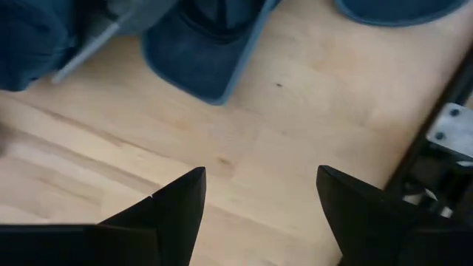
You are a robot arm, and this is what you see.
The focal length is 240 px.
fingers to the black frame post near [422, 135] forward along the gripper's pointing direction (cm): 19.4
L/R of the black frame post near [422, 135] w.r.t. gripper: right
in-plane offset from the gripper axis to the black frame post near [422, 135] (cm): right: 23.1, down: 5.4
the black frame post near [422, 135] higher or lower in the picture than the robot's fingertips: higher
